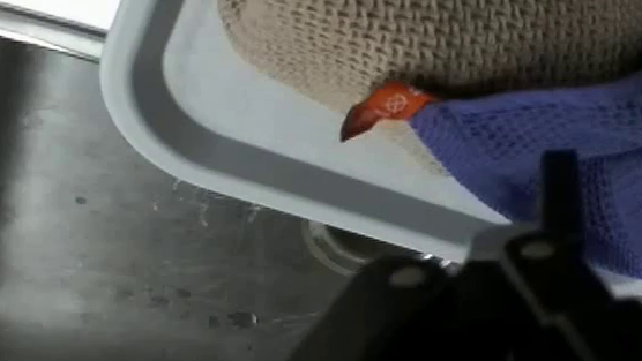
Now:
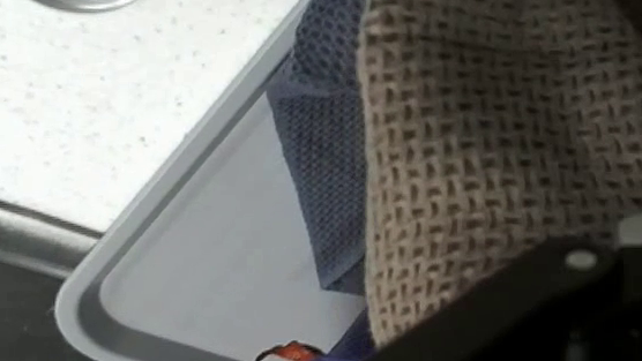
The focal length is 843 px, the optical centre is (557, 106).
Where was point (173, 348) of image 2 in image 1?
[282, 167]
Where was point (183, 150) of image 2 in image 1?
out of view
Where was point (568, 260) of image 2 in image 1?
on the gripper
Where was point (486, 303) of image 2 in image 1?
on the gripper
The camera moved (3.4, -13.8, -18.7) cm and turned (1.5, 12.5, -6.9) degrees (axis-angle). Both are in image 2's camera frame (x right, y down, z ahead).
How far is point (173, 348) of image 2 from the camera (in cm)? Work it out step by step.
Same point in image 1: (282, 167)
Lens distortion: small
With the camera's turn undone = (282, 167) rotated by (-1.5, -12.5, 6.9) degrees = (51, 148)
Shift in y = 148 − 348 = -200 px
Pixels from centre = 148 − 106 = 42 px
Depth = (focal length × move down − pixels from centre × move ahead) ÷ shift = (843 × (-13.8) − 42 × (-18.7)) ÷ (-200) = (-11633.4 − (-785.4)) ÷ (-200) = -10848 ÷ (-200) = 54.2 cm
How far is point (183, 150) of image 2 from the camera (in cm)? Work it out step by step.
Same point in image 1: out of view, so can't triangulate
Depth by eye ≈ 43.9 cm
